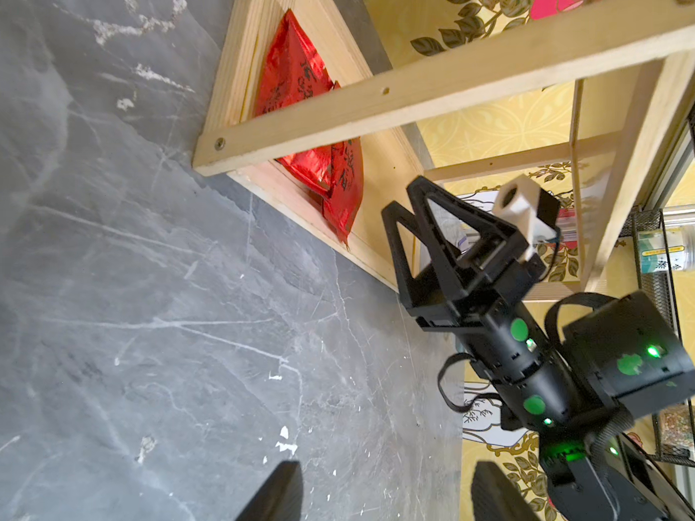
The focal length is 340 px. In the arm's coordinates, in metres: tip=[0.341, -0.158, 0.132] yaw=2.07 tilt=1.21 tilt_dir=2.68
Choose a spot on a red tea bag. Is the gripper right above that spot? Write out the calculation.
Red tea bag: at (294, 79)
Going straight down, the gripper lands at: (120, 425)
Offset right in the picture ≈ 0.051 m
Offset up in the picture ≈ 0.171 m
Picture right, in the arm's axes = (cos(yaw), sin(yaw)) = (cos(2.07), sin(2.07)) = (-0.479, 0.878)
Picture up, in the arm's axes = (-sin(yaw), cos(yaw)) = (-0.878, -0.479)
Move = offset right × picture right + offset up × picture up = 0.051 × (-0.479, 0.878) + 0.171 × (-0.878, -0.479) = (-0.175, -0.037) m
Goal = tip + move = (0.341, -0.158) + (-0.175, -0.037) = (0.166, -0.195) m
Length of the move = √((-0.175)² + (-0.037)²) = 0.179 m
Lined up (within 0.02 m)? 0.179 ≥ 0.02, so no
